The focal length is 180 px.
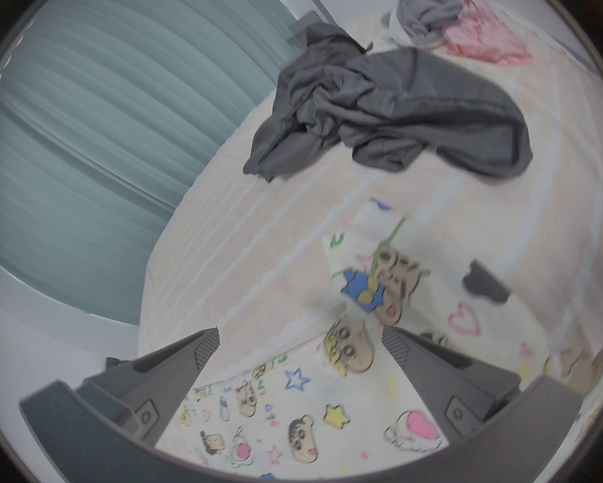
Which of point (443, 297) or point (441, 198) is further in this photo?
point (441, 198)

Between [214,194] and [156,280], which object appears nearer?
[214,194]

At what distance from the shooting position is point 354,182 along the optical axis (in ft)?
0.65

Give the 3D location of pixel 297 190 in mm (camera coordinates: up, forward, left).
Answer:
(77, 257, 6)

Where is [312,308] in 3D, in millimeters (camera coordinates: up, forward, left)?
(-65, 166, -11)

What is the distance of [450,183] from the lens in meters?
0.13

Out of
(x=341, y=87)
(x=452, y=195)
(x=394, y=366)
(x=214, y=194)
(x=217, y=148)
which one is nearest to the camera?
(x=394, y=366)

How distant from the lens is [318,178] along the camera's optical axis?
23.9 cm

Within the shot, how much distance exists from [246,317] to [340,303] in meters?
0.13

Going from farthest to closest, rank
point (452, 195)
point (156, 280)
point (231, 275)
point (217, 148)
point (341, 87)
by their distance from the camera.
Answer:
point (217, 148) > point (156, 280) > point (231, 275) > point (341, 87) > point (452, 195)

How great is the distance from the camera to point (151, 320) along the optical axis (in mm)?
482

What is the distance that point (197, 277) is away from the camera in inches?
13.82

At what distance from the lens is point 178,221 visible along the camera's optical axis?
706 mm

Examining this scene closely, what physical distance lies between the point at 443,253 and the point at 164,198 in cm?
148.1

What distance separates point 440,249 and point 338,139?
0.21 meters

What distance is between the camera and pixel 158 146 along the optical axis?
33.15 inches

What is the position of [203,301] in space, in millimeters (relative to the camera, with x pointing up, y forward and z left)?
(-116, 298, 188)

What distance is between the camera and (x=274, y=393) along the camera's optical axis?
140mm

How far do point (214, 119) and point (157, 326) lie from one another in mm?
1203

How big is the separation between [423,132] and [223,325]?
0.35 m

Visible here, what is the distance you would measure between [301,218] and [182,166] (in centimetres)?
122.9

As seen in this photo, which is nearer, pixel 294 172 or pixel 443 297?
pixel 443 297

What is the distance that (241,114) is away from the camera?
1.00m
